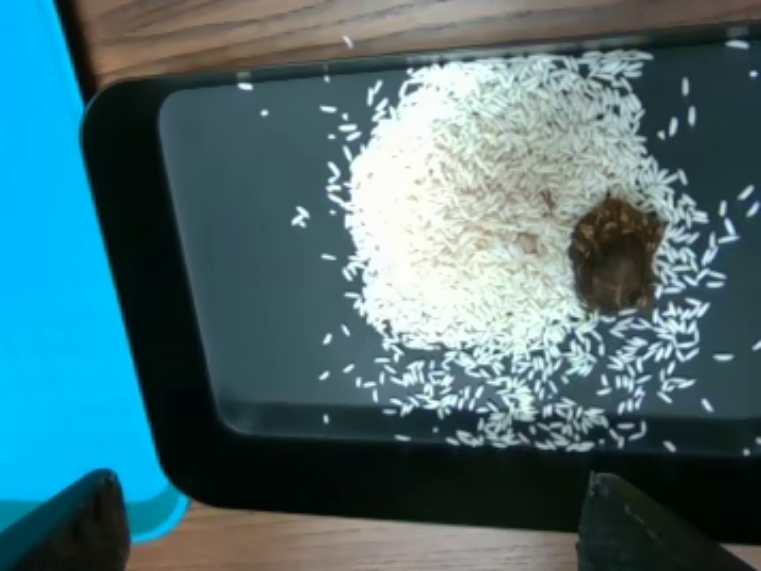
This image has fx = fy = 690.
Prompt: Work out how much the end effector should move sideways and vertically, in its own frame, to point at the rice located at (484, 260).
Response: right by 5 centimetres; down by 4 centimetres

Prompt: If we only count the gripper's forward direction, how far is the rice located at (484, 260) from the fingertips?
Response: about 17 centimetres

